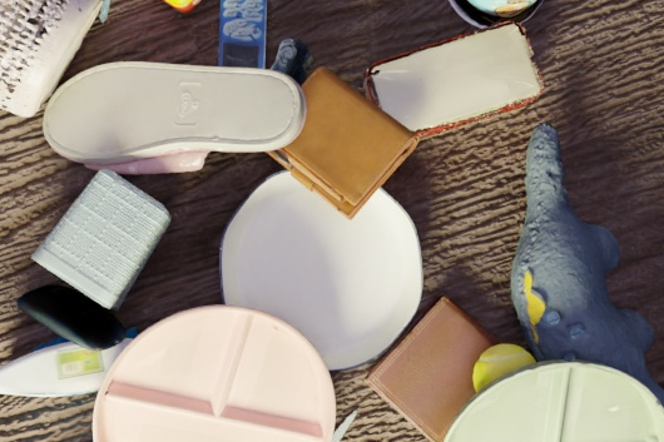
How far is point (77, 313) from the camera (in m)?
1.098
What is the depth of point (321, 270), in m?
1.131
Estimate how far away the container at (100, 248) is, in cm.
113.0
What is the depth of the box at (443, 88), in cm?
116.6
